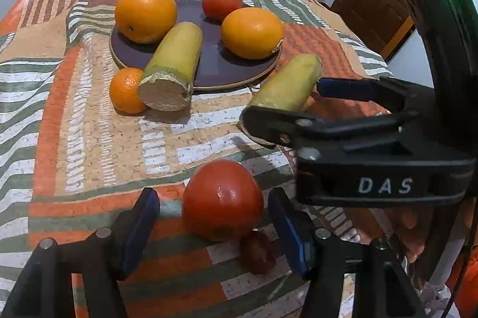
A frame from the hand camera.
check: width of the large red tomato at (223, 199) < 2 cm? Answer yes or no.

No.

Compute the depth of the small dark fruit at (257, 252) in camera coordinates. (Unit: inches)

Approx. 4.0 in.

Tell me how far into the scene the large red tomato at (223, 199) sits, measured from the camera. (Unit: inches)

Approx. 3.8 in.

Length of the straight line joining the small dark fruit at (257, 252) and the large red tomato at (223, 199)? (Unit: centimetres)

Approx. 3.9 cm.

